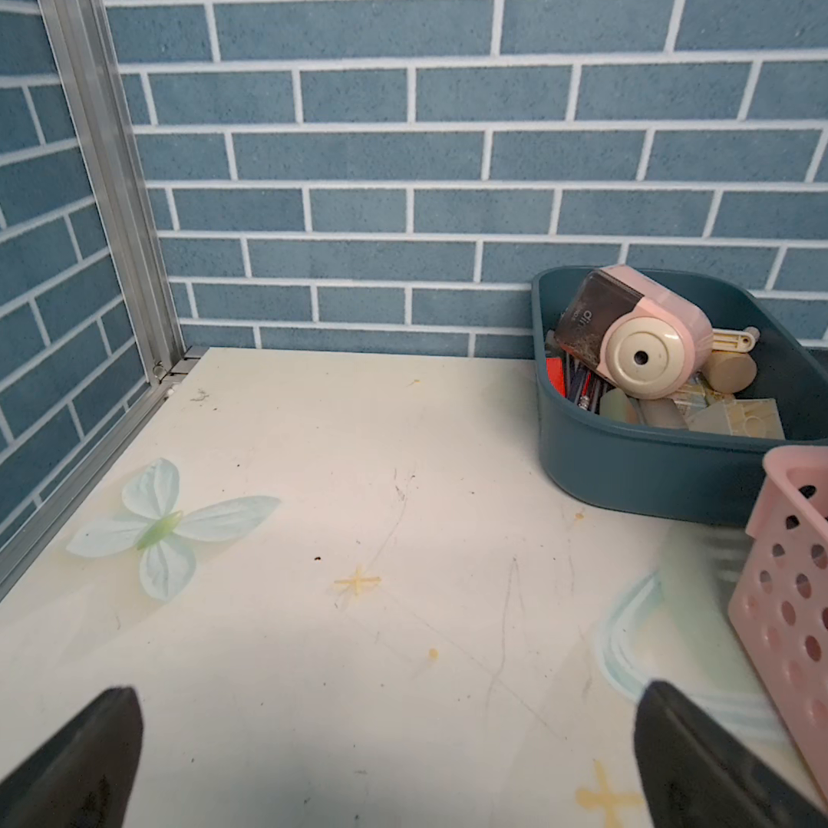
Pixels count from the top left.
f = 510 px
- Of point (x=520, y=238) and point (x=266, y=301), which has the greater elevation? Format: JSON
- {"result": "point (x=520, y=238)"}
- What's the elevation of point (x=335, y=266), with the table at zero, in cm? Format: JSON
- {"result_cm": 6.1}
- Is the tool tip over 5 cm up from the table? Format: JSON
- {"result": true}
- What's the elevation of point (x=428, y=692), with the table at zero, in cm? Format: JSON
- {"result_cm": 0.0}
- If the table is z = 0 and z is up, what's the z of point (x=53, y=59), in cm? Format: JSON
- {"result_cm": 22.3}
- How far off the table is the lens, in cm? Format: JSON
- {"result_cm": 22.4}
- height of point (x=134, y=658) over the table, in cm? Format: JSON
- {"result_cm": 0.0}
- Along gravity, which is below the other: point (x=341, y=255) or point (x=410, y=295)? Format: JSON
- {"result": "point (x=410, y=295)"}
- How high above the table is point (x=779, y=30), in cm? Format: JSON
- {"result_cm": 22.6}
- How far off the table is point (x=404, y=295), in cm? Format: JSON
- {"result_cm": 3.6}
